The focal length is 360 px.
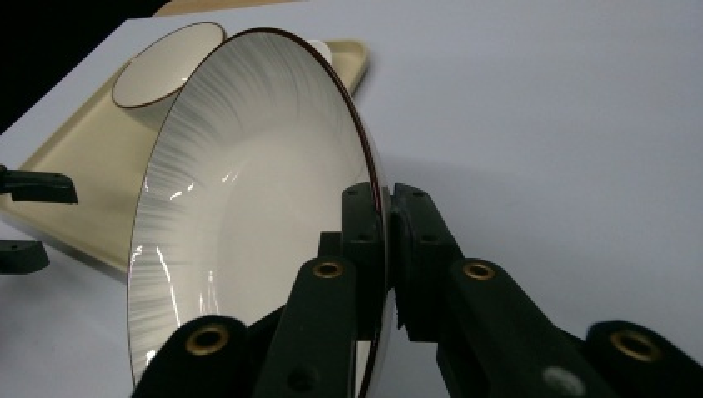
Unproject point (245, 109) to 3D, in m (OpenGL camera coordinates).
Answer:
(-0.054, 0.046, -0.186)

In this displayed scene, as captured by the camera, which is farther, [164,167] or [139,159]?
[139,159]

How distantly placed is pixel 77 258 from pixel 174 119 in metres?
0.21

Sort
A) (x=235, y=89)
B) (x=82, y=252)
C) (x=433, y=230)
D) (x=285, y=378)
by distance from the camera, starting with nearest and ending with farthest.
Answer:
(x=285, y=378), (x=433, y=230), (x=235, y=89), (x=82, y=252)

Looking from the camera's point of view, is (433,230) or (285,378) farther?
(433,230)

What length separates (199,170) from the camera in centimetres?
20.0

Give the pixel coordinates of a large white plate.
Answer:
[250,207]

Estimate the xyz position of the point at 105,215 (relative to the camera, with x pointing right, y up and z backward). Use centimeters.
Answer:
(-23.4, -1.6, -34.3)

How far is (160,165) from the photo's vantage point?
0.661 feet

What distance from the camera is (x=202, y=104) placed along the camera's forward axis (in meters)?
0.19

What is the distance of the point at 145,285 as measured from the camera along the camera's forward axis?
0.19 meters

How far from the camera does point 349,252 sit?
0.259ft

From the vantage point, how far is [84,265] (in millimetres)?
309

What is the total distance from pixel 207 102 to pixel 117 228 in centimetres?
20.9

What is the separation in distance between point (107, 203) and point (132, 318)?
0.713ft

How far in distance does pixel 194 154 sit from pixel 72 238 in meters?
0.23

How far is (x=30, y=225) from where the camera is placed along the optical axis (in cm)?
35.5

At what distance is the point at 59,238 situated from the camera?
0.33 metres
